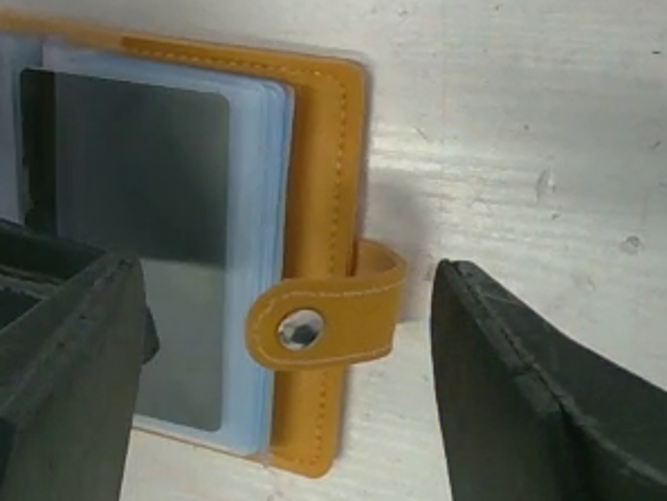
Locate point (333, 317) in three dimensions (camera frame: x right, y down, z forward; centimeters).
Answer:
(0.0, 1.3, 20.3)

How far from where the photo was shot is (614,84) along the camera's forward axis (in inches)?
7.72

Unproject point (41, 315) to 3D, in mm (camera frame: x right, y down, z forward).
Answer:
(-34, 7, 114)

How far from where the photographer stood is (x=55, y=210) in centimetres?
23.7

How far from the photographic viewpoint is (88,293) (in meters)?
0.12

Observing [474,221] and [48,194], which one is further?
[48,194]

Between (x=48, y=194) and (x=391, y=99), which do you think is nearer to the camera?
(x=391, y=99)

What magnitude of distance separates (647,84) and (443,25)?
43 millimetres

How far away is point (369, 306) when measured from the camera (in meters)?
0.21

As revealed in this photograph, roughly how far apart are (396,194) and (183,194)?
0.05m

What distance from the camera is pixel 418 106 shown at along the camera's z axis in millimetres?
211

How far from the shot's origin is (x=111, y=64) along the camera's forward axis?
0.22 metres

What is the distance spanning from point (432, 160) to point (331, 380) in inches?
2.36

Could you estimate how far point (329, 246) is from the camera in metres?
0.22

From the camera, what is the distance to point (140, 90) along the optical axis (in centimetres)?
21.8

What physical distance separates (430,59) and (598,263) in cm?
5.6

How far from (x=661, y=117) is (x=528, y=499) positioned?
0.12m

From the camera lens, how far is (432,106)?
0.21 meters

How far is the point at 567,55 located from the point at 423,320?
7.0 centimetres

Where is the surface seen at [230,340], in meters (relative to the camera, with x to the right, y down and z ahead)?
(-0.025, 0.021, 0.233)
